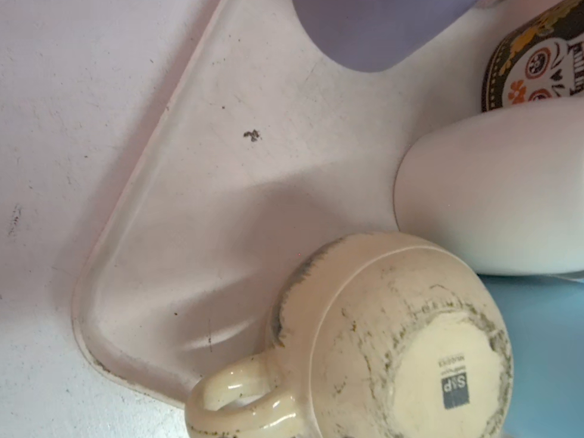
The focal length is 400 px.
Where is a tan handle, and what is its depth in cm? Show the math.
Location: (267, 421)
Edge pixels: (188, 432), (289, 389)
Size in pixels = sqrt((289 - 188)^2 + (432 - 389)^2) = 110 px
Real size ≈ 4.2 cm
Depth = focal length * real size / size in pixels = 400 * 4.2 / 110 = 15.3 cm
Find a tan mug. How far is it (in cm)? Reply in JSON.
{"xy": [382, 365], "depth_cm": 13.4}
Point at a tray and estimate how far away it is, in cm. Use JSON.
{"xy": [283, 136], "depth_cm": 21.4}
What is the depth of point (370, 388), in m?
0.134
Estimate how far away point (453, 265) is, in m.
0.155
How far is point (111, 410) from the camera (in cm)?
19.2
